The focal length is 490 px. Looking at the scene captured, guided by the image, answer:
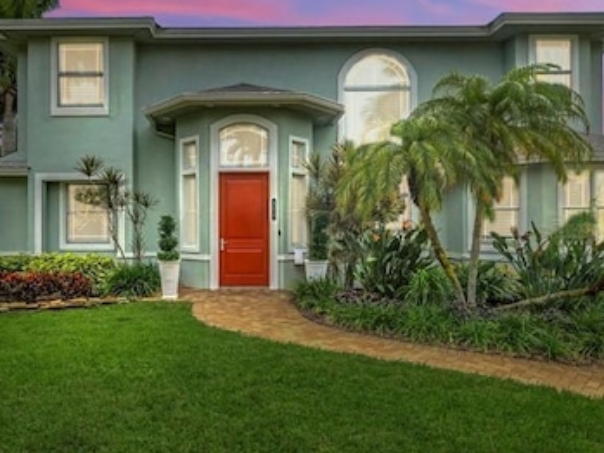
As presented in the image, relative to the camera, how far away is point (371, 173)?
298 inches

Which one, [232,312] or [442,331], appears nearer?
[442,331]

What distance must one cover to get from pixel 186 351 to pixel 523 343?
4335 millimetres

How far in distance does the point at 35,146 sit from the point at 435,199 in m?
9.32

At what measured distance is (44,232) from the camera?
11.2m

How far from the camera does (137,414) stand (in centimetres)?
405

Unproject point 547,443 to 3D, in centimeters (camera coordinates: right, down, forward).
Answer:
(182, 165, 396)

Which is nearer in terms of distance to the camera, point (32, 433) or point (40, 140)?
point (32, 433)

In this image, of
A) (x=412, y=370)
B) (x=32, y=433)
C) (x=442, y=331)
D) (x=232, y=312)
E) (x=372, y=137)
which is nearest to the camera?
(x=32, y=433)

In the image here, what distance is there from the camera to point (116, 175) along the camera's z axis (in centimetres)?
1102

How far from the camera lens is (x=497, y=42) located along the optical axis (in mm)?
12994

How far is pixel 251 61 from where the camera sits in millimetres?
12286

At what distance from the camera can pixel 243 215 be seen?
10.9 meters

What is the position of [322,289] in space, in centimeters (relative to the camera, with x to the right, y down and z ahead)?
(34, 119, 926)

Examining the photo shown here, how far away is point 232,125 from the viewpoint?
10902mm

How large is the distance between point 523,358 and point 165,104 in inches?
327

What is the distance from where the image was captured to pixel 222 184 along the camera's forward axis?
35.7 feet

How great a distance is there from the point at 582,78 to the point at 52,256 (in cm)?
1327

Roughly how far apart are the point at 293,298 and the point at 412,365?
4237mm

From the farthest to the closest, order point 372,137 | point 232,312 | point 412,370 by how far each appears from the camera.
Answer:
point 372,137
point 232,312
point 412,370

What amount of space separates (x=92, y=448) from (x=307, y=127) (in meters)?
9.26

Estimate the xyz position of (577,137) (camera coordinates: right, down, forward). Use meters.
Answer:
(4.12, -1.36, 8.08)

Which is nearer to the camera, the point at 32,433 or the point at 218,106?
the point at 32,433
